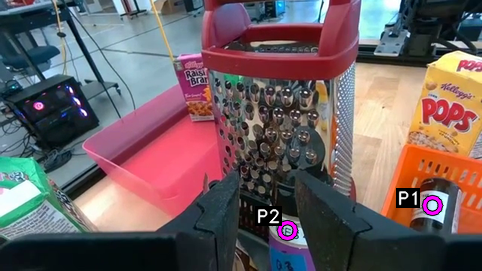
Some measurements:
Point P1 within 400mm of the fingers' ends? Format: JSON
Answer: {"estimate": true}
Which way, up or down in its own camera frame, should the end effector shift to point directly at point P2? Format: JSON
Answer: {"estimate": "down"}
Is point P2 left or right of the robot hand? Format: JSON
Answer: {"estimate": "right"}
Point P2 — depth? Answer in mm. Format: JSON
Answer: {"estimate_mm": 168}
